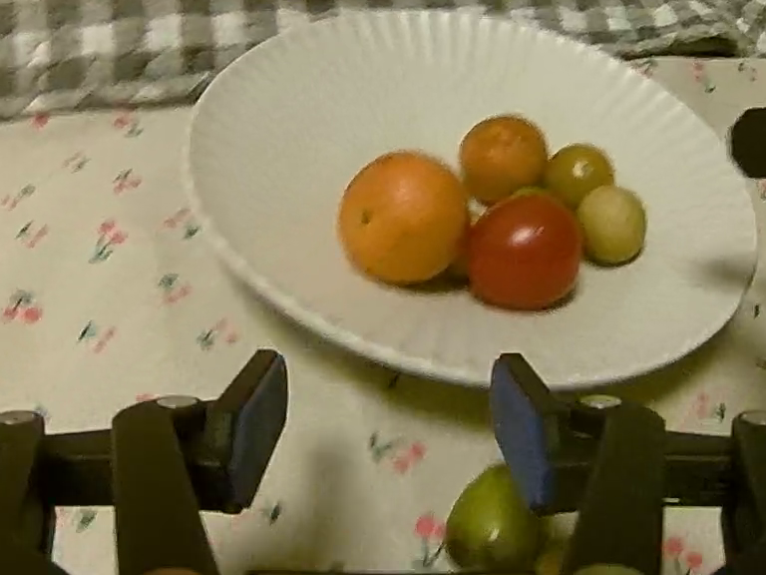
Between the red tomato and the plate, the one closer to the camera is the red tomato.
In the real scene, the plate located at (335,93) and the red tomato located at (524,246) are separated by 5 in, point to point.
